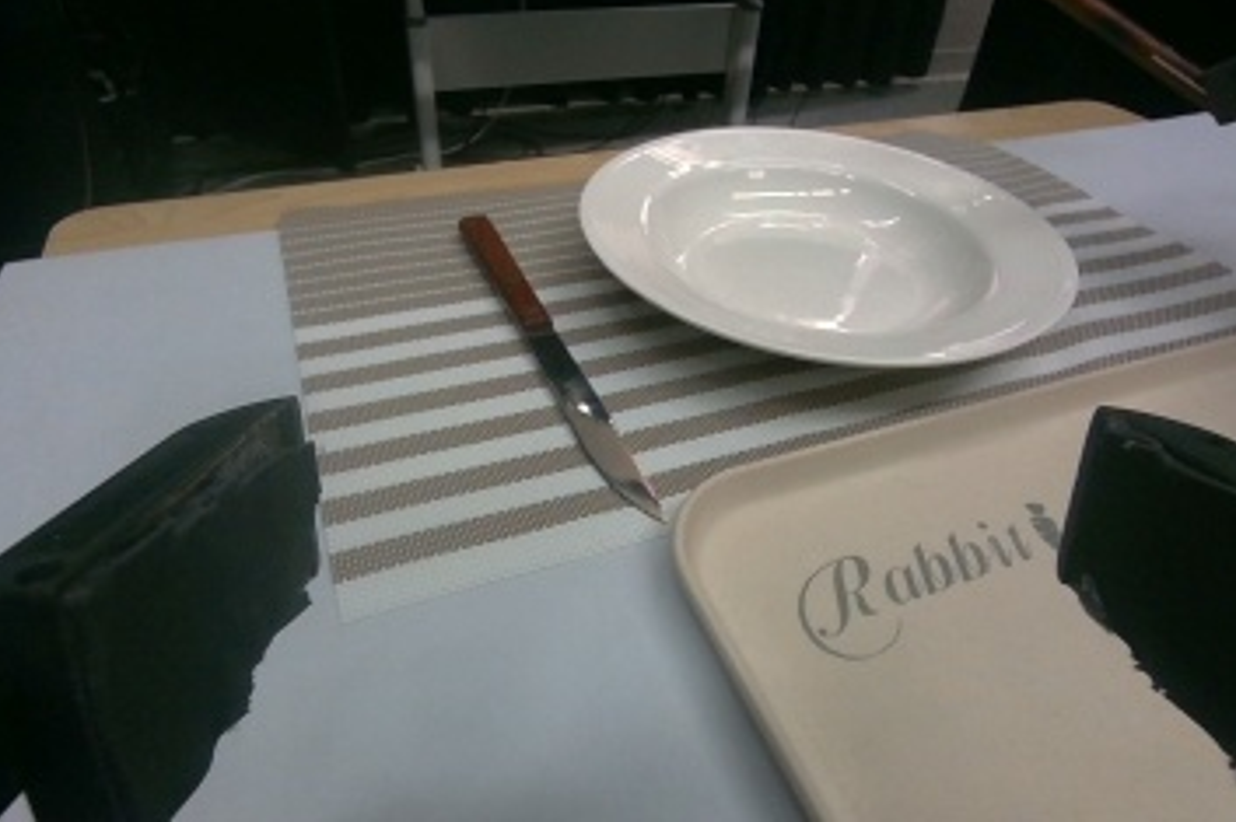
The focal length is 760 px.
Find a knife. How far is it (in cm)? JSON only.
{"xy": [582, 411], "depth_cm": 28.1}
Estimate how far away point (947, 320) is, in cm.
31.2
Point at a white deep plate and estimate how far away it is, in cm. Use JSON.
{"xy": [824, 246], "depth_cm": 37.7}
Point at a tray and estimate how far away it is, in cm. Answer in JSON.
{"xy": [947, 697], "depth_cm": 20.0}
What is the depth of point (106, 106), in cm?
129.8
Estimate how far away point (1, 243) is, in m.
1.160
